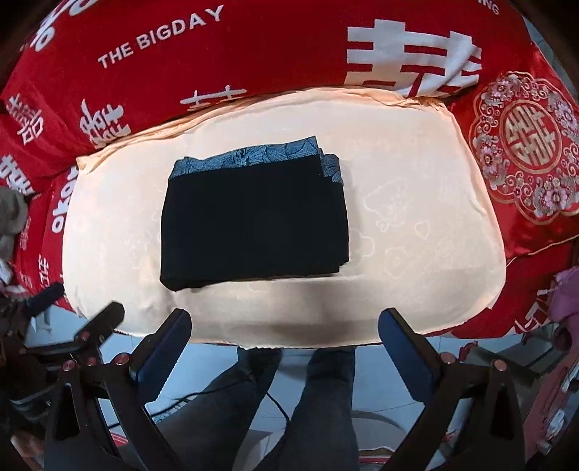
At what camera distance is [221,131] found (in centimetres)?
44.5

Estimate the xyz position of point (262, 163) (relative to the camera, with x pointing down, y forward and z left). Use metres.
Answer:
(-0.124, 0.318, 0.033)

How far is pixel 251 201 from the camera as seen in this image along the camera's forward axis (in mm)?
311

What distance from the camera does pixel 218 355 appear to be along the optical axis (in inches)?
34.01

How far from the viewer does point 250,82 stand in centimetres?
37.5

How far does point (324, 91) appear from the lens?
0.402 metres

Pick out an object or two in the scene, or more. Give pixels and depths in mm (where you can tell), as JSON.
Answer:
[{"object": "black pants", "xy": [253, 221], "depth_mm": 307}, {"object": "peach seat cushion", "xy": [416, 224], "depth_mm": 342}, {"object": "embroidered red cushion", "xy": [525, 145]}]

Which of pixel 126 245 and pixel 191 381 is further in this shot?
pixel 191 381

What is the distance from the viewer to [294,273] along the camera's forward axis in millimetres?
291

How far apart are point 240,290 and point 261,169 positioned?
0.201 m

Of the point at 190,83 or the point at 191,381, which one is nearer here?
the point at 190,83

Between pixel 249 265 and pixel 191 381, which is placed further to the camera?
pixel 191 381

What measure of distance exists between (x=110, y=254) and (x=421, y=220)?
2.228 ft

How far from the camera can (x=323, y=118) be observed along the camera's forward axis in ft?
1.334

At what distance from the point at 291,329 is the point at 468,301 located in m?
0.358

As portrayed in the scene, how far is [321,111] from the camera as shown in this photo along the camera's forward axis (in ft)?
1.343

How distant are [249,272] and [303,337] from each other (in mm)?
164

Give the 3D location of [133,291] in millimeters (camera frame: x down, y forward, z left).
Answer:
(101, 409, 337)
